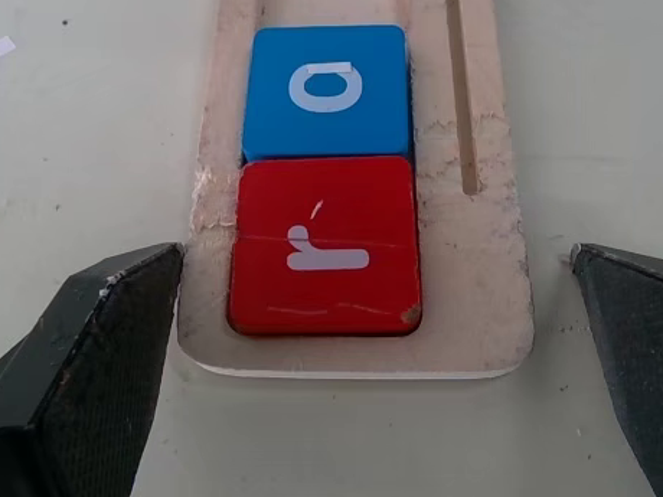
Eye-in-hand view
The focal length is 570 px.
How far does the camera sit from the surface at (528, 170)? 11.1 cm
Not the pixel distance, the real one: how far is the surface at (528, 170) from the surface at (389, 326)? 4.7 cm
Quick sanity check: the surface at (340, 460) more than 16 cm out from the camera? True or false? false
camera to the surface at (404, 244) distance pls 9.1 cm
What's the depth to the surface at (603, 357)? 9.3 cm
